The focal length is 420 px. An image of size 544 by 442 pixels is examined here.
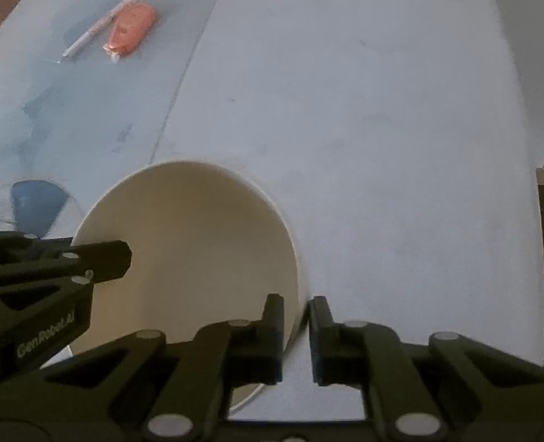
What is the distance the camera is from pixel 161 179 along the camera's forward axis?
17.6cm

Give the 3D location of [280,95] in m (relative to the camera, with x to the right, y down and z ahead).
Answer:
(0.006, -0.110, 0.358)

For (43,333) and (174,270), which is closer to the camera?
(43,333)

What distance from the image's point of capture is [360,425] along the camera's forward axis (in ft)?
0.19

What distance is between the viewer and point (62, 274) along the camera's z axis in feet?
0.47

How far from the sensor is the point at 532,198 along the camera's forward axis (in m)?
0.26

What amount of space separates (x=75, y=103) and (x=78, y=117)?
2.6cm

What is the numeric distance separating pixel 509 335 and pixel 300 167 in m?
0.20

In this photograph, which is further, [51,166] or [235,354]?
[51,166]

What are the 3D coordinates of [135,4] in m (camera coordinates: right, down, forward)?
(-0.176, -0.269, 0.461)

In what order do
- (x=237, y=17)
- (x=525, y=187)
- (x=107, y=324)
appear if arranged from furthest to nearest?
(x=237, y=17), (x=525, y=187), (x=107, y=324)

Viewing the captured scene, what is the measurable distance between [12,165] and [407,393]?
0.48m

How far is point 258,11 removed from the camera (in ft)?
1.38

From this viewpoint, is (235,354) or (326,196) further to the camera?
(326,196)

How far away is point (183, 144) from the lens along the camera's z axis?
35.9 centimetres

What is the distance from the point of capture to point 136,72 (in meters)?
0.42

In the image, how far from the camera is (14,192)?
39.2cm

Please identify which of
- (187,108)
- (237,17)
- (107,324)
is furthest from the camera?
(237,17)

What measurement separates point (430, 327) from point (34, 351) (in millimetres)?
224

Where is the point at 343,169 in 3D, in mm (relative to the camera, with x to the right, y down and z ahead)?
(53, -38, 311)

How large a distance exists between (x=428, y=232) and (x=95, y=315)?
214mm

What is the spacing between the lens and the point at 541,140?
2.816 feet

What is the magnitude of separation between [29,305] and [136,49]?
0.41 metres
